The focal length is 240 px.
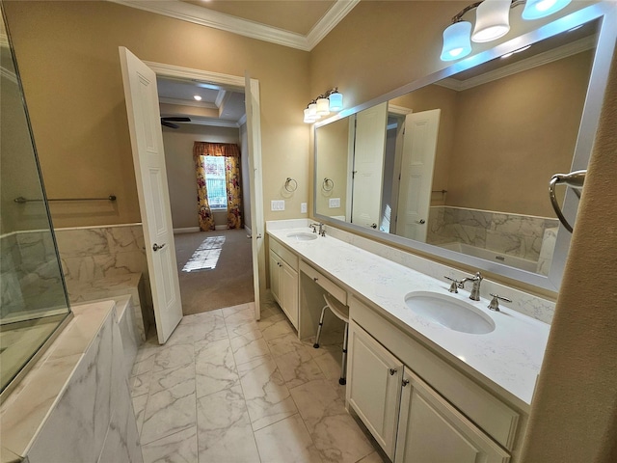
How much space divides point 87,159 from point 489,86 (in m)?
2.90

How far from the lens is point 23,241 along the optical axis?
2.78ft

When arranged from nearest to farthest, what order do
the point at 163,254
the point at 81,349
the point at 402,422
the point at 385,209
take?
the point at 81,349 → the point at 402,422 → the point at 385,209 → the point at 163,254

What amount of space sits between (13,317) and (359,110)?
7.11 ft

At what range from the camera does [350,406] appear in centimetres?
145

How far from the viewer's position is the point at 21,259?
32.5 inches

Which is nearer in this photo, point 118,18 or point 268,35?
point 118,18

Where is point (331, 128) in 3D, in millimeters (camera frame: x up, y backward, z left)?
(1024, -2389, -226)

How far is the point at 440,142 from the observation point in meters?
1.37

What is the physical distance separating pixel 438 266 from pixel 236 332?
1848 millimetres

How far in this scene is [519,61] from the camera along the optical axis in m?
1.03

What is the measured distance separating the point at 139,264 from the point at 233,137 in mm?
4923

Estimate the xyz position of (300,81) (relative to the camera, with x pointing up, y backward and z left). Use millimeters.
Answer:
(1634, -2611, 89)

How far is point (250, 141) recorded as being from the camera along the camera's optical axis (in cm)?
214

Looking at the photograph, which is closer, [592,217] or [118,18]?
[592,217]

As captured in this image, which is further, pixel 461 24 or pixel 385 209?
pixel 385 209

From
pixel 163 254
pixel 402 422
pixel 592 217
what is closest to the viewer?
pixel 592 217

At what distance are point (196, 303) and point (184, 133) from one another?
477 cm

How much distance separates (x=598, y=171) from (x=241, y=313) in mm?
2690

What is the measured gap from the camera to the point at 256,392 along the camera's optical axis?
64.7 inches

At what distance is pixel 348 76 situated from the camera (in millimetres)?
2055

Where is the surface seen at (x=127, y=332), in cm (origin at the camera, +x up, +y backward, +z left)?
(-79, -187, 141)

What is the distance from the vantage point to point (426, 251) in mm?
1460
